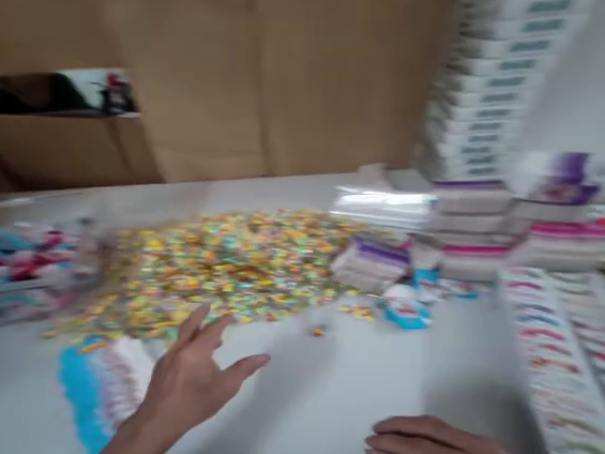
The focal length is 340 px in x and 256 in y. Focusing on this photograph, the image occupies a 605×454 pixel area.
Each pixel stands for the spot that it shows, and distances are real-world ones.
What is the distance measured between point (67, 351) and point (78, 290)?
184mm

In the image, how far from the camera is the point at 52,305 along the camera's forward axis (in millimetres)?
554

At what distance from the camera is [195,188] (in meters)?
0.93

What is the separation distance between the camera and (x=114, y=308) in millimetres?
541

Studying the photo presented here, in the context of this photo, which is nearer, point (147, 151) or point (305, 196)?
point (305, 196)

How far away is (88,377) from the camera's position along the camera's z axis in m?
0.40

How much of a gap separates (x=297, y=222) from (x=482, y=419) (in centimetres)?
48.8

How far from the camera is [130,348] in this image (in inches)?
17.69

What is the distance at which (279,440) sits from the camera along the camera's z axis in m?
0.33

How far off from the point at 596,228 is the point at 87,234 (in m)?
0.95

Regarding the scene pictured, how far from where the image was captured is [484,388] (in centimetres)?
40.8

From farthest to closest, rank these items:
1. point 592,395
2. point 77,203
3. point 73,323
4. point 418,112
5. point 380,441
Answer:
point 418,112
point 77,203
point 73,323
point 592,395
point 380,441

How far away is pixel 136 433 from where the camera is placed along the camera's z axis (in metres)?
0.22

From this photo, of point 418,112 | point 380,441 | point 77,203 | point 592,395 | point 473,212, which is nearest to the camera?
point 380,441

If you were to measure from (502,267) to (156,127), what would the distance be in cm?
114.1

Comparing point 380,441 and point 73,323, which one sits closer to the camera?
point 380,441

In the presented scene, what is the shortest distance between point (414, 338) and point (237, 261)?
31.7 centimetres

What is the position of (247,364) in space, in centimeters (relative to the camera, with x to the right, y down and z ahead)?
(-5.5, 18.4, 31.4)

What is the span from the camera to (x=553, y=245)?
0.58m

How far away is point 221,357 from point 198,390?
0.661 feet

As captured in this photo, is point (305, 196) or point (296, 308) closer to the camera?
point (296, 308)

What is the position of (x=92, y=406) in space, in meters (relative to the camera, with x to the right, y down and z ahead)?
(-0.267, 0.296, 0.353)

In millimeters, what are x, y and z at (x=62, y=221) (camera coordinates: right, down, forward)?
(-543, -20, 747)
